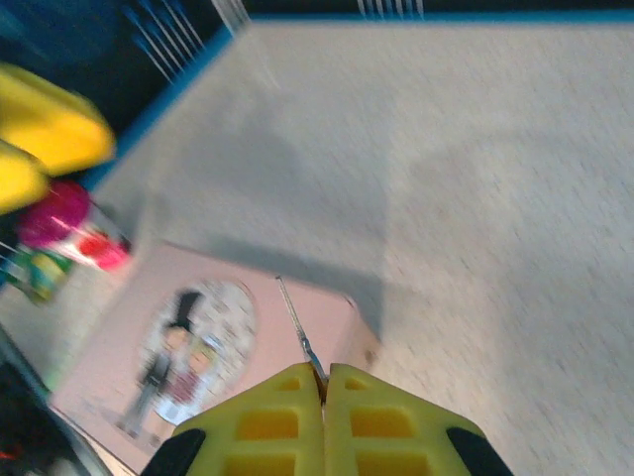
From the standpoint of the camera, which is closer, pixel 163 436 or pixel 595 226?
pixel 163 436

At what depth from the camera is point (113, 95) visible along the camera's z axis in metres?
0.715

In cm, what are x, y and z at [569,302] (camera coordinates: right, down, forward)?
(20.6, 5.0, 31.6)

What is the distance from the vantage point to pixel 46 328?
1.713 feet

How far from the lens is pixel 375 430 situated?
74 mm

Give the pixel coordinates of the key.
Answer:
[298,331]

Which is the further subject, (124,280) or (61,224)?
(124,280)

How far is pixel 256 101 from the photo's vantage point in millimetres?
636

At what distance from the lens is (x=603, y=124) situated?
39.1 centimetres

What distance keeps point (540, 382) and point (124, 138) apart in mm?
764

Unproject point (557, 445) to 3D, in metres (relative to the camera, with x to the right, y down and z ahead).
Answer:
(0.168, 0.143, 0.270)

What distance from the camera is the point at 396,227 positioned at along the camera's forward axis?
412 millimetres

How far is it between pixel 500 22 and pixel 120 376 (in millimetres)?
631

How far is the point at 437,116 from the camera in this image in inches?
18.79

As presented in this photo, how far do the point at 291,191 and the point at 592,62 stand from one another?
37.8 centimetres

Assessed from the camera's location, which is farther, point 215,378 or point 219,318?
point 219,318

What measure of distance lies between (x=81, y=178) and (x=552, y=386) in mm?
782

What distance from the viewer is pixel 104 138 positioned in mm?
194
